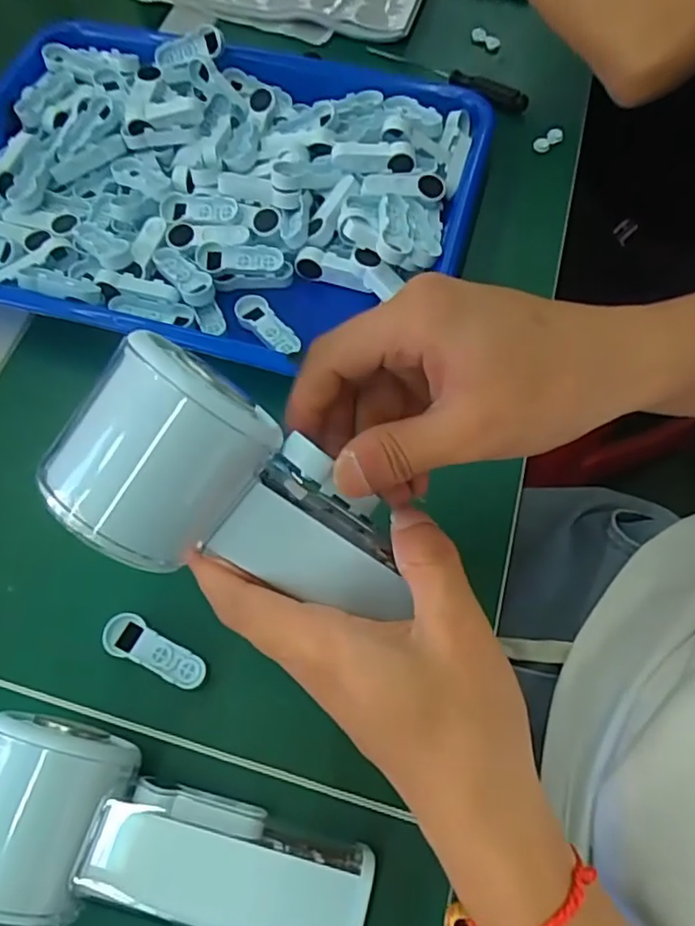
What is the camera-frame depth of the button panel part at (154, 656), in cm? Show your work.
Edge pixels: (104, 626), (207, 677)
Physical size across the line of sight ≈ 5.1 cm
Size in the image = √((207 - 104)² + (677 - 626)²) = 115 px
Focal length ≈ 620 px
Depth = focal length × physical size / size in the image = 620 × 5.1 / 115 = 27.5 cm
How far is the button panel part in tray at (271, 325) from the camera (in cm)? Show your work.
Edge pixels: (240, 297), (291, 355)
Physical size across the line of sight ≈ 4.4 cm
Size in the image = √((291 - 240)² + (355 - 297)²) = 77 px
Depth = focal length × physical size / size in the image = 620 × 4.4 / 77 = 35.4 cm
